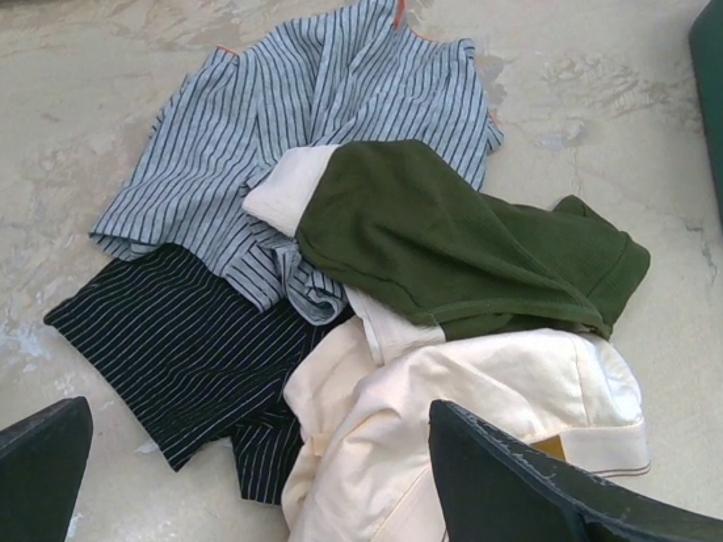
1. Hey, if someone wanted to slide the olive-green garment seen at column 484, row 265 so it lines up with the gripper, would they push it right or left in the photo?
left
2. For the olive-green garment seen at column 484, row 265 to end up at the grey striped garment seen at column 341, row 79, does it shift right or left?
left
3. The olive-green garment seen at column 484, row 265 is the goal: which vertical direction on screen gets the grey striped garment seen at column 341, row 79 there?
down
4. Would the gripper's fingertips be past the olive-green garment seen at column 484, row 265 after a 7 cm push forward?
nope
